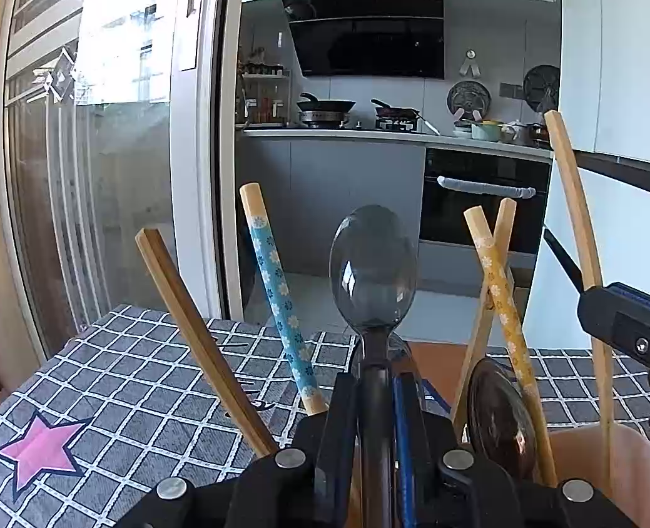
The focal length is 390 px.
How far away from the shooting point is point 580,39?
770mm

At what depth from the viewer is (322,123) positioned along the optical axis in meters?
2.012

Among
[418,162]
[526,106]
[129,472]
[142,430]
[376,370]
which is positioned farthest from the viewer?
[526,106]

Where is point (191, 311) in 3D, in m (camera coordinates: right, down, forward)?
(-0.041, 0.014, 0.111)

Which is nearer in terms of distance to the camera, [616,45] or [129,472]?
[129,472]

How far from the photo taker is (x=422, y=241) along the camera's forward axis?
6.056ft

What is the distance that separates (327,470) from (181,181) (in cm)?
47.3

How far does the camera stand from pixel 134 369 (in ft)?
1.302

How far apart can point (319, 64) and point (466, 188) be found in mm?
1214

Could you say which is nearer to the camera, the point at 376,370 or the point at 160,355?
the point at 376,370

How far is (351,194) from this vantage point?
1.886m

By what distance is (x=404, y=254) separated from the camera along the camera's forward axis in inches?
5.53

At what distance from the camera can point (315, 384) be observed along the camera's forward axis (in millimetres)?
133

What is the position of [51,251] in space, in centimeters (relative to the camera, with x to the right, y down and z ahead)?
(-62.7, -3.8, 71.9)

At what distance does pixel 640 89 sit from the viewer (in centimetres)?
44.7

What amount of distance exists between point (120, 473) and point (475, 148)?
1756 mm

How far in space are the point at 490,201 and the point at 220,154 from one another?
4.916ft

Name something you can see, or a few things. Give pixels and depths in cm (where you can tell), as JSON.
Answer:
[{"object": "grey checked cloth", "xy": [121, 376], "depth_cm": 38.1}, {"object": "yellow flowered chopstick", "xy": [500, 295], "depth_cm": 14.4}, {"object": "glass sliding door", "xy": [121, 139]}, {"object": "dark translucent spoon", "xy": [372, 268], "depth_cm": 13.6}, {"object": "blue flowered chopstick", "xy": [275, 288], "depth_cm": 13.7}, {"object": "brown chopstick", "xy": [198, 332], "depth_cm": 11.0}]
